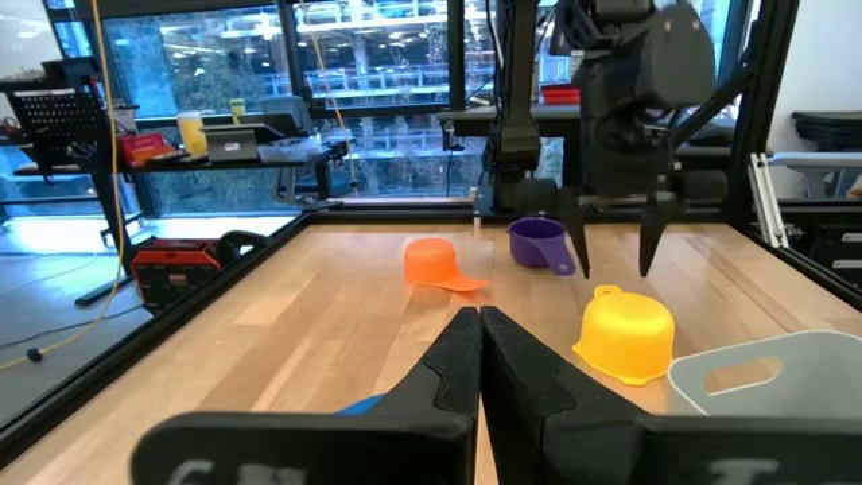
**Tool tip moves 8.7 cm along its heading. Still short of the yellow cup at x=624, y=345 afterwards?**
yes

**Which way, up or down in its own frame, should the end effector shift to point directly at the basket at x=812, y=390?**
down

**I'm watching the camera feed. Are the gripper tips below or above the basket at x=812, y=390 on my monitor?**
above

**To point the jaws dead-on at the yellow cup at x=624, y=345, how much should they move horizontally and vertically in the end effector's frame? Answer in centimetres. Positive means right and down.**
(14.5, 14.2)

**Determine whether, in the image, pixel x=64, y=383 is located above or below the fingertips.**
below

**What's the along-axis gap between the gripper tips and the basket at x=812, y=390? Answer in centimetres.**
13.5

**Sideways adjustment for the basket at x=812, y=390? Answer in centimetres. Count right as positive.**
23.3

